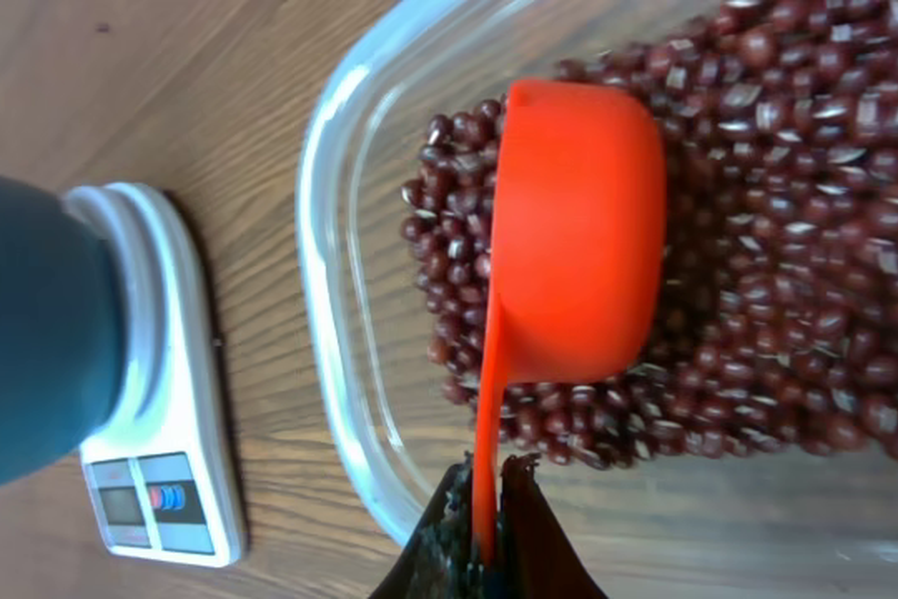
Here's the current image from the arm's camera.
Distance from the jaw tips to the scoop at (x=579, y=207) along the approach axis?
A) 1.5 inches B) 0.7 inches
B
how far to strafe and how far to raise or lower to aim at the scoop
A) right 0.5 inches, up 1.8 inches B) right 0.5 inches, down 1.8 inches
A
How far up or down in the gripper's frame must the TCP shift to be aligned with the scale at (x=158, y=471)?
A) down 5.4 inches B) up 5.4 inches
A
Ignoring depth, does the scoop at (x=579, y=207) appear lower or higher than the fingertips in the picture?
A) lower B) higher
B
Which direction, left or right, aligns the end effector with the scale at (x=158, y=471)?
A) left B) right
A
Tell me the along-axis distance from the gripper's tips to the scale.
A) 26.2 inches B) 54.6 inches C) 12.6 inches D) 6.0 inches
D
